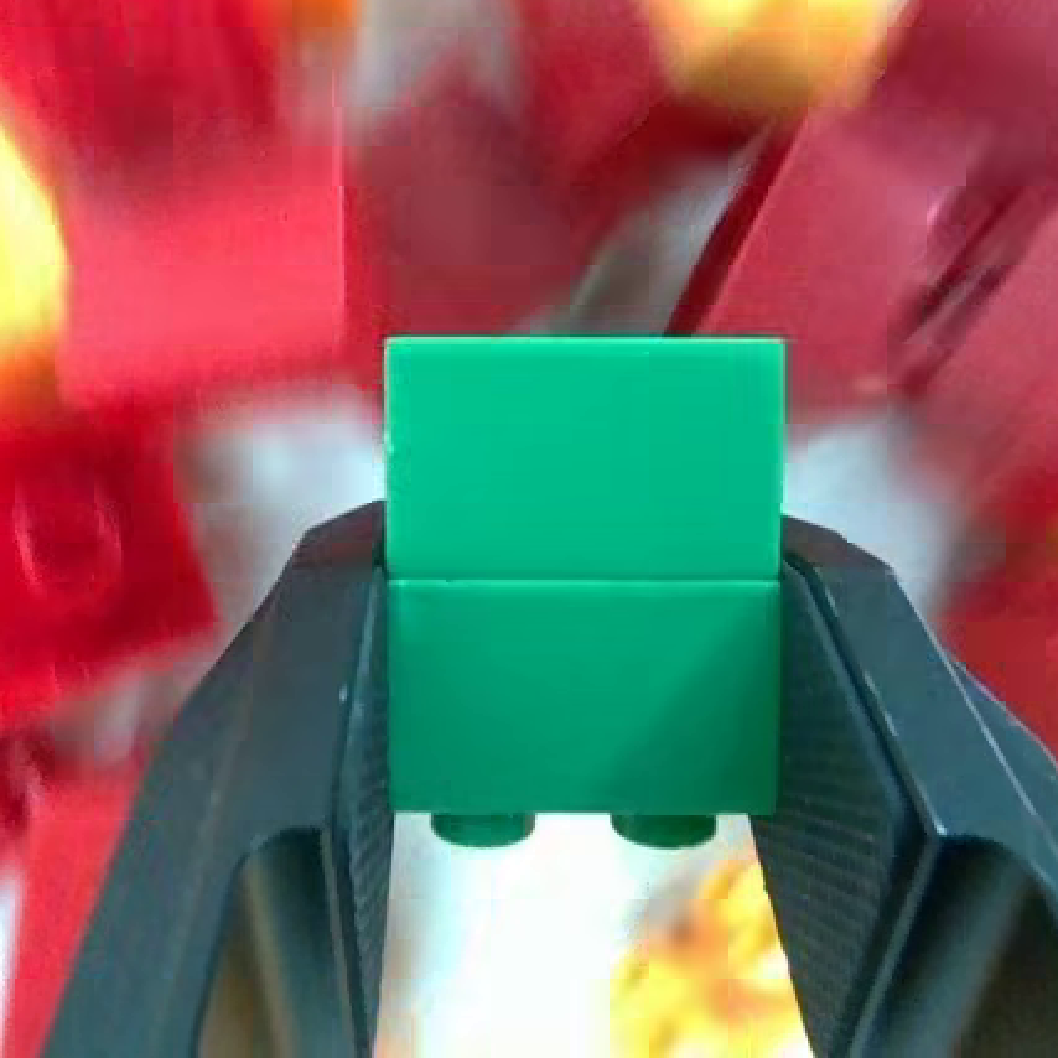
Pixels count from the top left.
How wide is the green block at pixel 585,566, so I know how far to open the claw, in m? 0.031 m
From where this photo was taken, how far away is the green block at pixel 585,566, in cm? 7.8 cm
